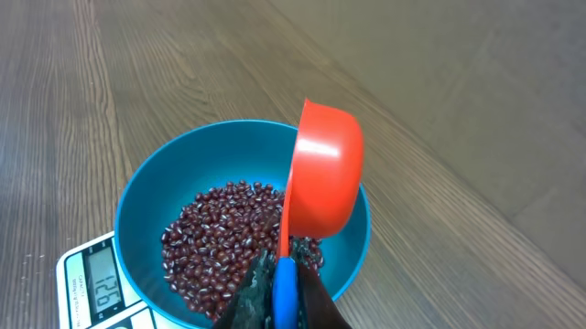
Along the camera's viewing axis, point (x=455, y=100) is 0.366 metres out.
Looking through the camera, point (x=230, y=60) is about 0.528 metres away.
Looking at point (x=280, y=291) and point (x=543, y=249), the one further back is point (x=543, y=249).
The estimated distance from point (x=543, y=249) to point (x=157, y=145) is 0.460 metres.
Looking at point (x=157, y=145) and point (x=220, y=185), the camera sits closer to point (x=220, y=185).
The actual distance between point (x=230, y=60) and point (x=113, y=117) is close to 0.221 metres.
Relative to the camera, point (x=113, y=117) sits at a depth of 0.397 metres.
